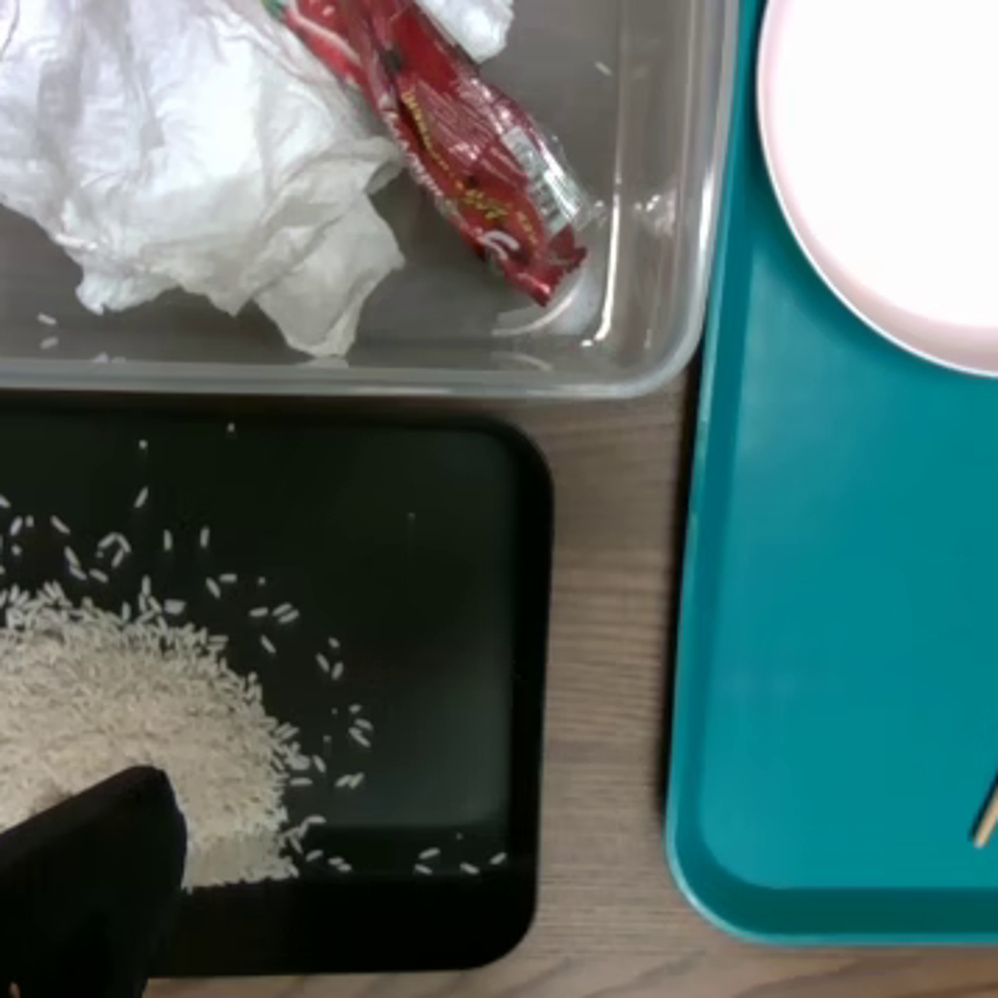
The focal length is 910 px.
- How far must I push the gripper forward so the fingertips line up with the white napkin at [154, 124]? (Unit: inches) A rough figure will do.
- 7 in.
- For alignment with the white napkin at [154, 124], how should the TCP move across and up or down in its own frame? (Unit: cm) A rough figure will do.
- 12 cm left / 6 cm up.
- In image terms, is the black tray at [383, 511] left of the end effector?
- Yes.
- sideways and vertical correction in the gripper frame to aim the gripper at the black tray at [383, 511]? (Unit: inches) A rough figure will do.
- 3 in left / 3 in down.
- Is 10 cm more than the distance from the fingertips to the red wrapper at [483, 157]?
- No.
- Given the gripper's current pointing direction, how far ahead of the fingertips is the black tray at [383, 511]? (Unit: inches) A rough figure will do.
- 8 in.
